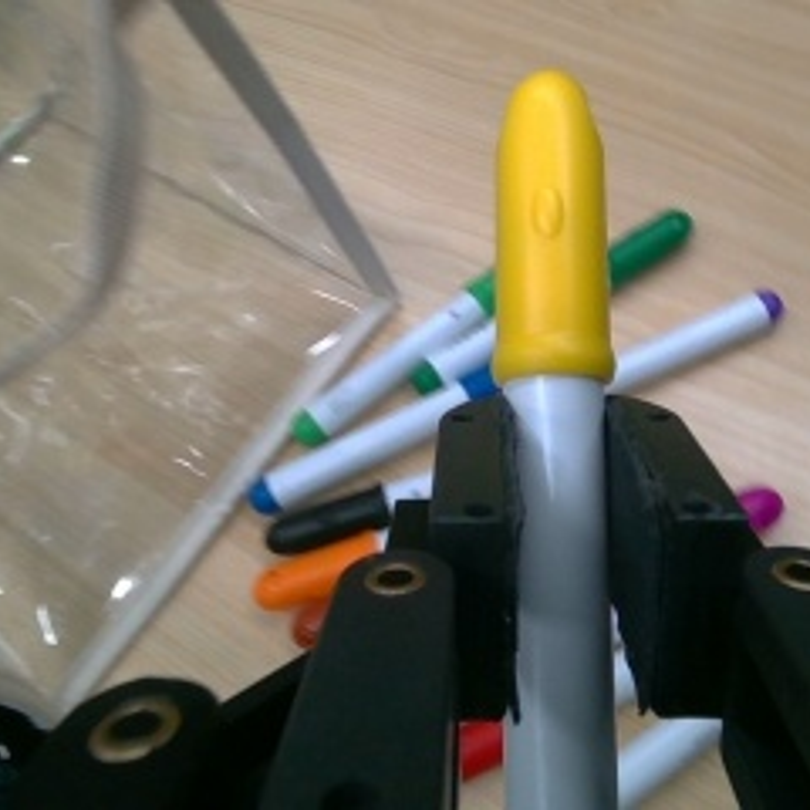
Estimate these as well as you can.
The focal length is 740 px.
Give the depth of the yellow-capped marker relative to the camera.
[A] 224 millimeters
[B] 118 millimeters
B
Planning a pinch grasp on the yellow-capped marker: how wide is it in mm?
19 millimeters
